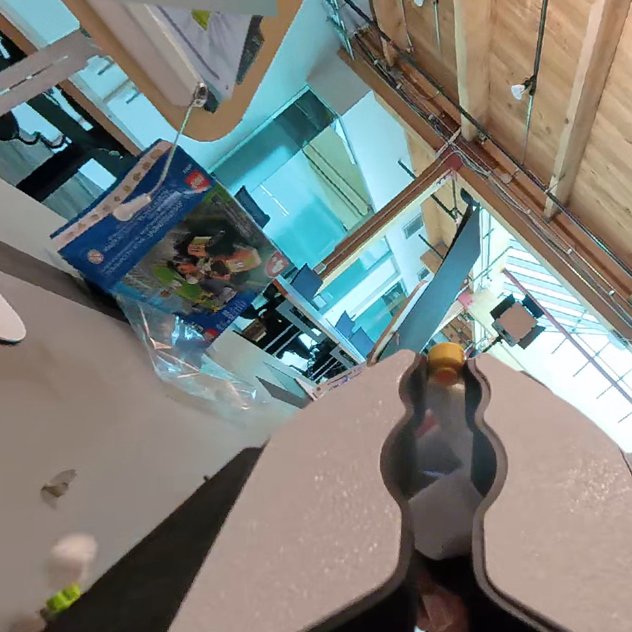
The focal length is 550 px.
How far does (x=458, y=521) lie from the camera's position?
160 millimetres

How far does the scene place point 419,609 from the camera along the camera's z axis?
0.667 feet

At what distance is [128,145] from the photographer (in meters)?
2.08

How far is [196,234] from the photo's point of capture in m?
0.57

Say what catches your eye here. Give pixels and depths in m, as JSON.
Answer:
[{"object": "blue set box", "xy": [172, 234], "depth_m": 0.558}]

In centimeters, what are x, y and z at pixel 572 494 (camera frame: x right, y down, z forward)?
(4.0, 2.8, 7.5)

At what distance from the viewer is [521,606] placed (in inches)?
2.32

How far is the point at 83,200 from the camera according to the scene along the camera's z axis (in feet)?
16.79

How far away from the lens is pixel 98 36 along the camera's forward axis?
33.5cm

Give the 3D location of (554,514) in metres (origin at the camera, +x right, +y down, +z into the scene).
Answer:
(0.036, 0.030, 0.072)

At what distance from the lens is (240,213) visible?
1.954ft
